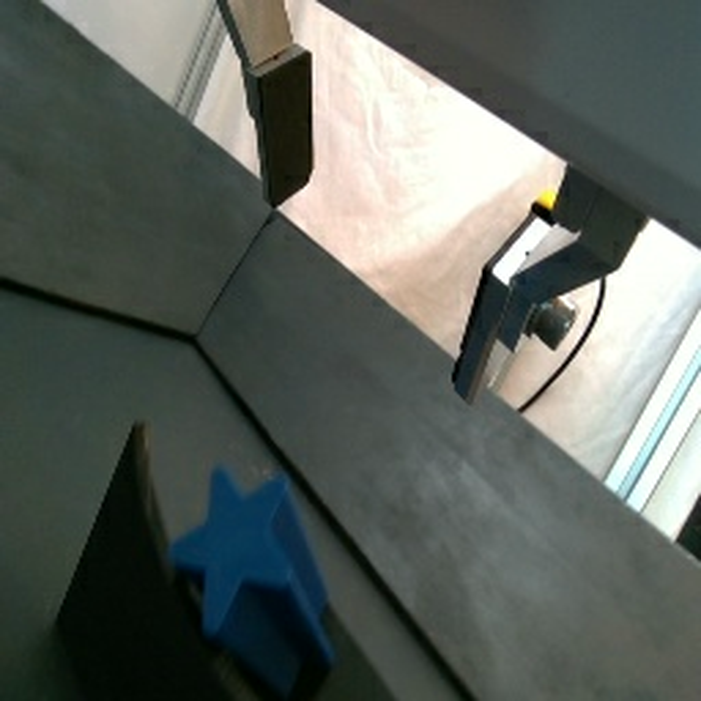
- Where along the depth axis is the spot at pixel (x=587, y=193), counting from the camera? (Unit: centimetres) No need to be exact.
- ~9 cm
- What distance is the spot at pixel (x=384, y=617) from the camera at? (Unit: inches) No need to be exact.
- ~13 in
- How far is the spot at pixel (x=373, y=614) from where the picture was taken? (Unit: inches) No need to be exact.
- ~13 in
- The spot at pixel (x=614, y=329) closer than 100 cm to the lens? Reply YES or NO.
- YES
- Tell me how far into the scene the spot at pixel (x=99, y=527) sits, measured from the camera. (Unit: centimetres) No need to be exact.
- ~17 cm
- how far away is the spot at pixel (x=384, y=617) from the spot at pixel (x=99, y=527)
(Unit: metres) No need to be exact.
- ~0.22 m
